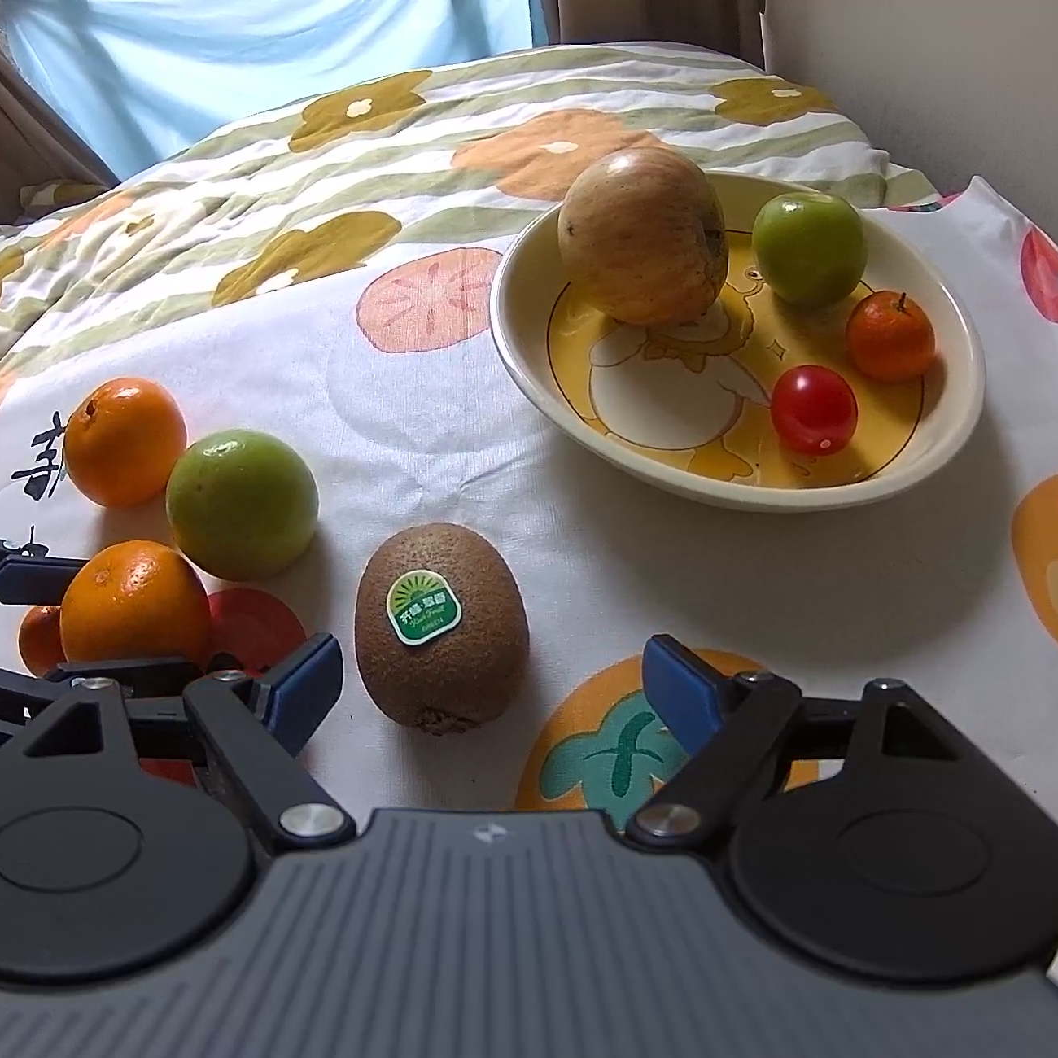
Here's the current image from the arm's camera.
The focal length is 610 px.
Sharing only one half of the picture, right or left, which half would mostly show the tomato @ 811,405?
right
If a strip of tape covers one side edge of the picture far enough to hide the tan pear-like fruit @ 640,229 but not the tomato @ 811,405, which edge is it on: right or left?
left
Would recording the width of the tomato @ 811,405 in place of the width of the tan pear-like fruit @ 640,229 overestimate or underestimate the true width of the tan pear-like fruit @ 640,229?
underestimate
